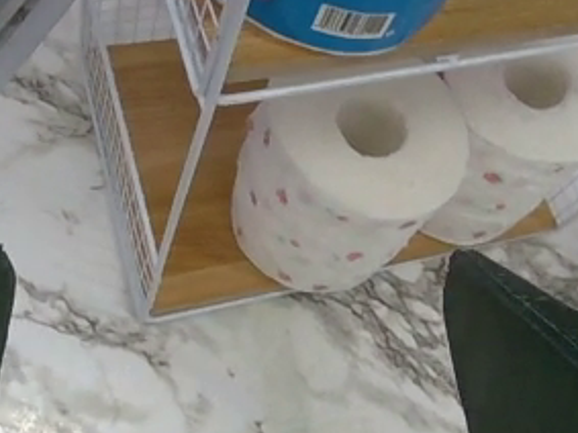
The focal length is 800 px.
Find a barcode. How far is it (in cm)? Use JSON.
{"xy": [333, 19], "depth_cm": 26.1}
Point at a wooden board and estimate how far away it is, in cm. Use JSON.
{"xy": [207, 272], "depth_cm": 48.8}
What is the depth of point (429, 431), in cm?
48.5
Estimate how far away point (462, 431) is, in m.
0.489
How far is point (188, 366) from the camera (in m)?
0.474
